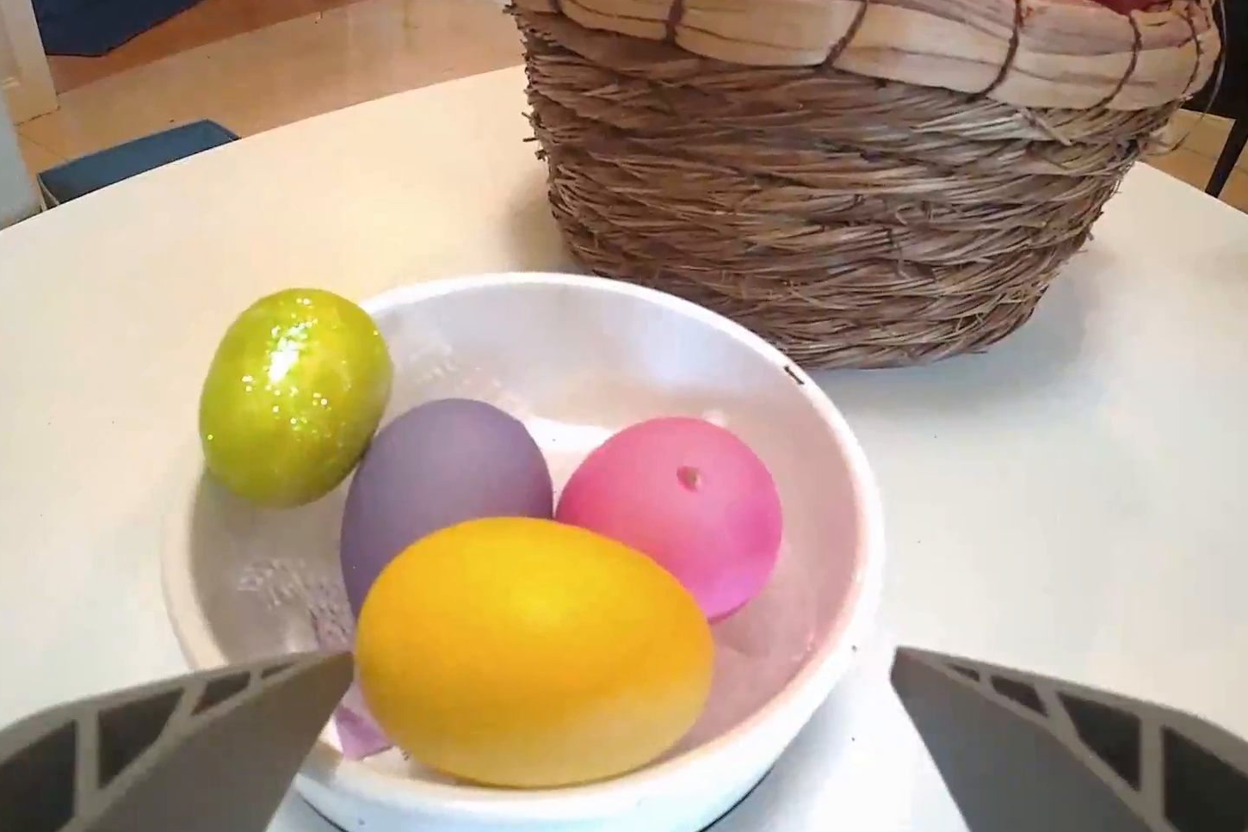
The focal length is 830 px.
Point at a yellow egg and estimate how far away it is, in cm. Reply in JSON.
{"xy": [525, 653], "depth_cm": 11.2}
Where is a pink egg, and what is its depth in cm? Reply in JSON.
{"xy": [678, 493], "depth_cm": 14.4}
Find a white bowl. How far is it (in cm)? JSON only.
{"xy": [587, 356], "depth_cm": 21.9}
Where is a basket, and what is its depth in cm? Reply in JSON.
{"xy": [855, 155], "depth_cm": 21.7}
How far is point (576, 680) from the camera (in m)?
0.11
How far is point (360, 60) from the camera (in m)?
2.64
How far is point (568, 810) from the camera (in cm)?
11.5
